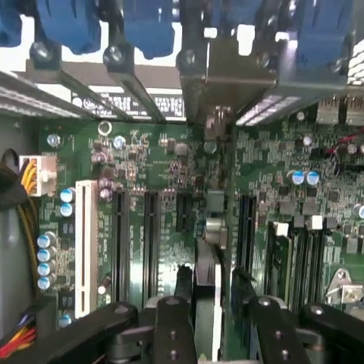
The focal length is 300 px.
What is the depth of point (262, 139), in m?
0.193
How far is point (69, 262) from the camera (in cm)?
19.6
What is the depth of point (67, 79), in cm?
9.5
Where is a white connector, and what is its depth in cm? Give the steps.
Position in the image: (86, 235)
Opposite edges: (75, 248), (97, 249)
Span in pixels = sqrt((97 - 75)^2 + (249 - 248)^2) = 22 px
Actual span ≈ 1.4 cm
Distance = focal length * actual span / span in pixels = 300 * 1.4 / 22 = 19.1 cm
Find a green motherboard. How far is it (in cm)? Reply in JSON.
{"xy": [162, 163], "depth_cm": 19.3}
